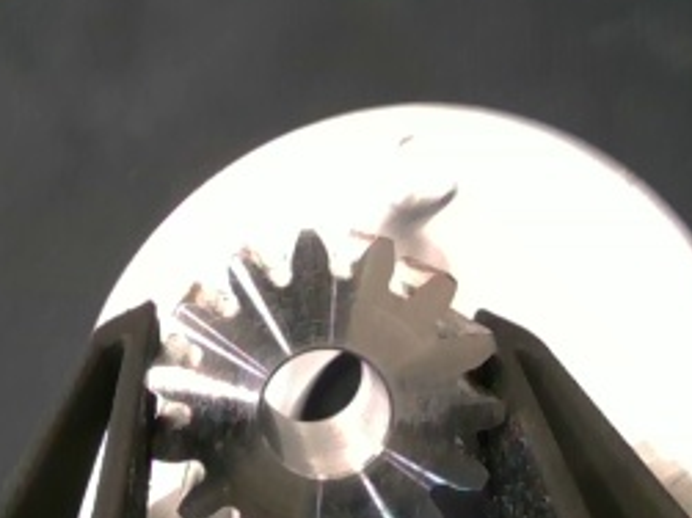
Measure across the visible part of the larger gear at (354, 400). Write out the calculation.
Real span ≈ 3.6 cm
Endpoints: (166, 423), (472, 386)
Span in pixels = √((472 - 166)² + (423 - 386)²) = 308 px
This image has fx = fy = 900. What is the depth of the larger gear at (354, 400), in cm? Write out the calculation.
Depth = focal length · real span / span in pixels = 900 · 3.6 / 308 = 10.5 cm
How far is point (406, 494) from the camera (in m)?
0.11
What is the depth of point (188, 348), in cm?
10.5
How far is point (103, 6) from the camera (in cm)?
18.5
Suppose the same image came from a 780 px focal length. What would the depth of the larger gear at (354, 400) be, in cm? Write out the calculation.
Depth = focal length · real span / span in pixels = 780 · 3.6 / 308 = 9.1 cm
